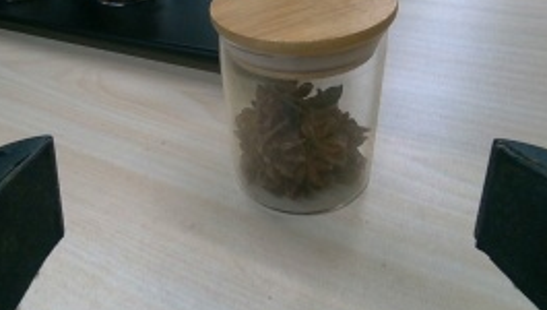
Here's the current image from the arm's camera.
0.2 m — is the spot at pixel (7, 277) closer than that to the camera? Yes or no? Answer: yes
0.1 m — is the spot at pixel (36, 246) closer than that to the camera? Yes or no? Answer: yes
0.06 m — is the spot at pixel (500, 236) closer than that to the camera? Yes or no? Answer: no
0.4 m — is the spot at pixel (230, 302) closer than that to the camera? Yes or no? Answer: yes
0.14 m — is the spot at pixel (384, 271) closer than that to the camera? Yes or no? Answer: no
